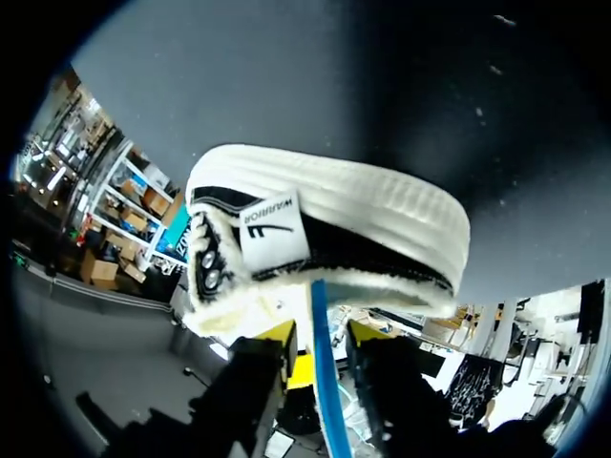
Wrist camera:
Q: Point [174, 344] and point [447, 326]: which one is nearer to the camera?
A: point [447, 326]
Q: Let me know whether point [232, 156] is farther from the camera than 0.06 meters.
A: yes
Q: Please tell me the depth of point [431, 327] as seen from the camera. [m]
A: 2.53 meters
Q: How far off is point [288, 179] from point [174, 344]? [m]
A: 4.97 meters
Q: which one is more distant point [185, 382] or point [288, 179]
A: point [185, 382]
